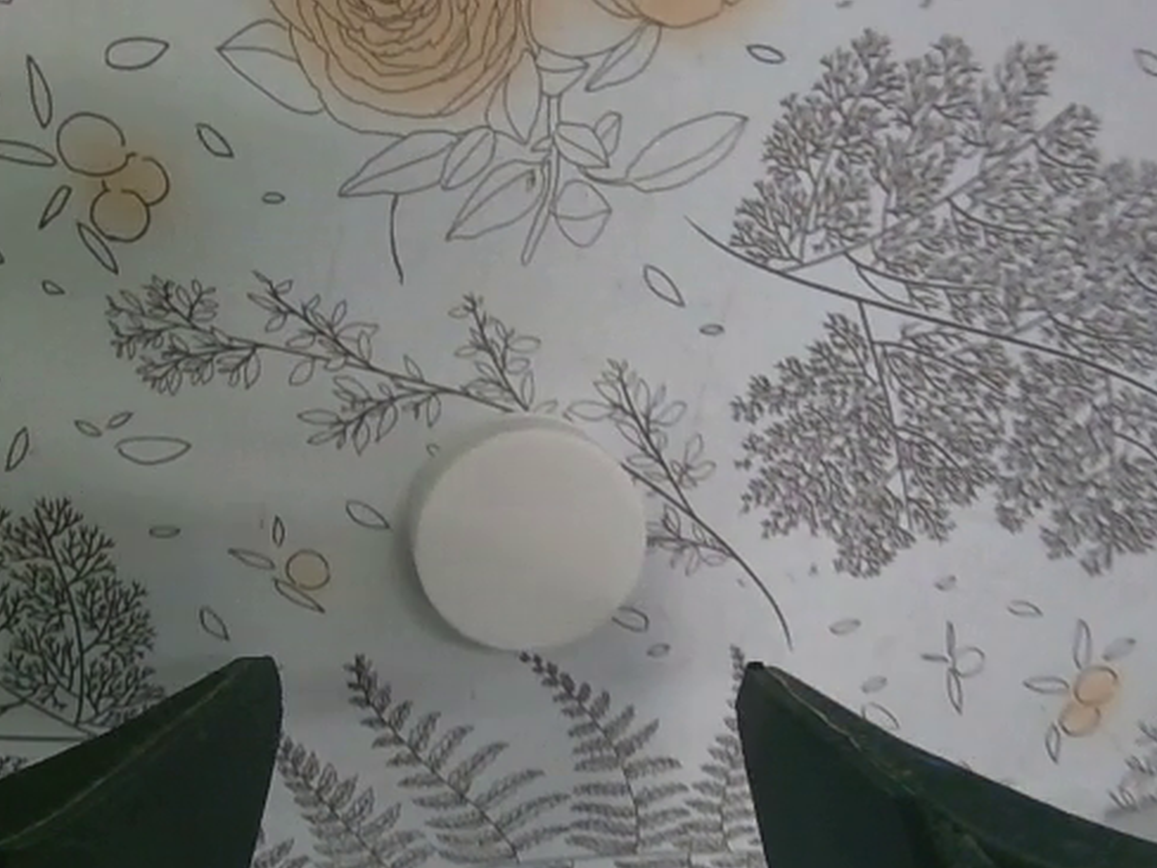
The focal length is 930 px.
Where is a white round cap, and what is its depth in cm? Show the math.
Position in the image: (527, 537)
Endpoints: (437, 611), (616, 463)
Span in the image = √((616 - 437)² + (611 - 463)²) = 232 px
Actual span ≈ 4.1 cm
Depth = focal length · actual span / span in the image = 930 · 4.1 / 232 = 16.4 cm
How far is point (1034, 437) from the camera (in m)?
0.171
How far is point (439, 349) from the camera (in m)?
0.152
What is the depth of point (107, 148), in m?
0.135
